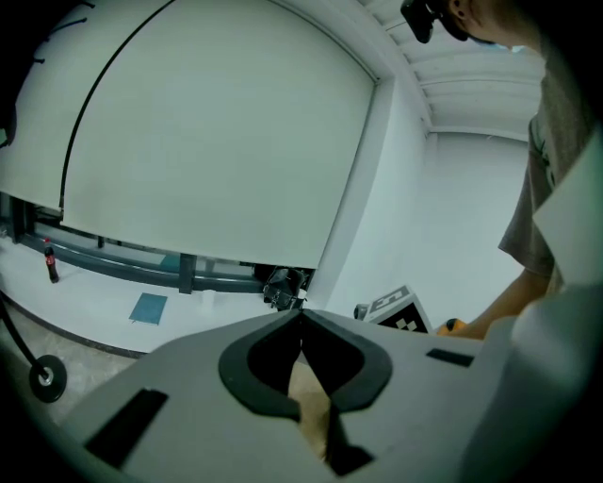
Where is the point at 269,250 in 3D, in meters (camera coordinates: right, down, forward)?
(-0.183, 0.057, 0.848)

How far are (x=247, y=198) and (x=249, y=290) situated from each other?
2.131 feet

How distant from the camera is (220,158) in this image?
1.834 feet

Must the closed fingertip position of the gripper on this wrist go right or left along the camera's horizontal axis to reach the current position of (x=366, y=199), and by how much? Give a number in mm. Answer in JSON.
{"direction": "right", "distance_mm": 443}

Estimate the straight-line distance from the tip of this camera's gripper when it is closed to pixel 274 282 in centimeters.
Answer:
88.1

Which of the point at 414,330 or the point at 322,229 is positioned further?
the point at 322,229

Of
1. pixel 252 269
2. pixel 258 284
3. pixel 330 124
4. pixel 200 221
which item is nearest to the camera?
pixel 200 221

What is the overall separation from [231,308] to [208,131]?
94.5 centimetres

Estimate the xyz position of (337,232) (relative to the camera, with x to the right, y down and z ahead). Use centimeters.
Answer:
(28.1, -6.4, 104.8)

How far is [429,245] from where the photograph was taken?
1250 mm

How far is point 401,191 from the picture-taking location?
3.669 ft

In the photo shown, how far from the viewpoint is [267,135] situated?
62.9 cm

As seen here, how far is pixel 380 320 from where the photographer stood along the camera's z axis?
4.86 inches

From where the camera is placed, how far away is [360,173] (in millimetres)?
958

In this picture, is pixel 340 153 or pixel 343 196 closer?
pixel 340 153

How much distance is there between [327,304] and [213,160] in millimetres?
1138

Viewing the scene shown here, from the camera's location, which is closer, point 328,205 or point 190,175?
point 190,175

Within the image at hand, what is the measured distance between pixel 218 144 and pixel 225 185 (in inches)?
7.78

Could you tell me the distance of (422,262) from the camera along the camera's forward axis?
1280 mm

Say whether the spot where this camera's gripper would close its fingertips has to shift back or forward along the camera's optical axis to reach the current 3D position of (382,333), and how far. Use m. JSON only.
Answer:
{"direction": "back", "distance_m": 0.050}

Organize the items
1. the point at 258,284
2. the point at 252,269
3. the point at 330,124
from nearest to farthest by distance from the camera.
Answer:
1. the point at 330,124
2. the point at 258,284
3. the point at 252,269

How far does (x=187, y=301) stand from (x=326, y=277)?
933 mm

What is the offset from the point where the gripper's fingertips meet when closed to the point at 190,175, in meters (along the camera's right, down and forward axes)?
(-0.502, -0.348, 0.408)

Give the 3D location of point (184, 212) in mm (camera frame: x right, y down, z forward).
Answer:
(-539, -132, 549)

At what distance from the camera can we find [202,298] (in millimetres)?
655

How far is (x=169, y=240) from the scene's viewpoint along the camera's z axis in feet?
1.774

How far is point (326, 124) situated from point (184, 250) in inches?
43.85
